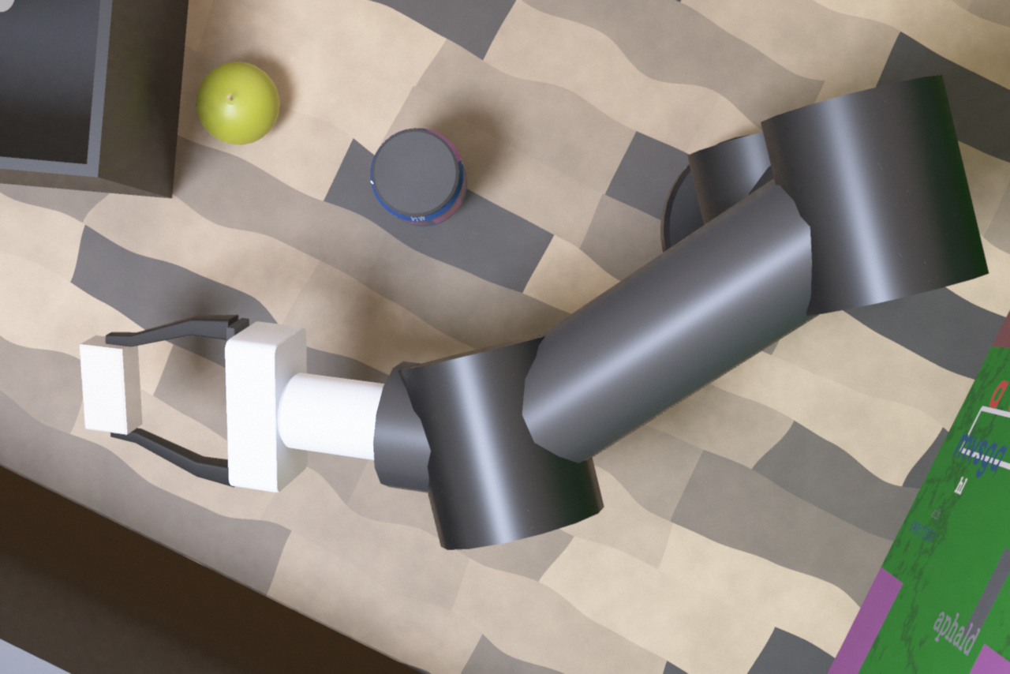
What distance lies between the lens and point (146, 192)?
117.2 centimetres

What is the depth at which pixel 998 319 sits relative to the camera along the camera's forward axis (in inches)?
48.84

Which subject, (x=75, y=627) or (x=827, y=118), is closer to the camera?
(x=827, y=118)

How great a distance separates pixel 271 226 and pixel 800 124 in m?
0.479

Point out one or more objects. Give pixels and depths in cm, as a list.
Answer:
- jar [419, 177]: 113.1 cm

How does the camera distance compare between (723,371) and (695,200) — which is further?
(695,200)

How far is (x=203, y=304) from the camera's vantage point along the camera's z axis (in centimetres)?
124.5

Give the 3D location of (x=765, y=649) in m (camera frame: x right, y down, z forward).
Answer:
(0.197, 0.236, 1.248)

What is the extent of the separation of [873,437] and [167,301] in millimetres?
543

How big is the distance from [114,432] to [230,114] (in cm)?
24.7

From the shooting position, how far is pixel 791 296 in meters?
0.930

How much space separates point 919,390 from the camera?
1.242 m

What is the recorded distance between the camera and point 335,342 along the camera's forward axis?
1245 millimetres

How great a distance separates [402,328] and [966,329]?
16.70 inches

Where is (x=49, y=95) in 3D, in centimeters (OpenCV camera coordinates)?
(-34.2, -18.1, 123.9)

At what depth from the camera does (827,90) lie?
1238 mm

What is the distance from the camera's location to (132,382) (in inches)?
43.35

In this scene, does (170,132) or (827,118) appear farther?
(170,132)
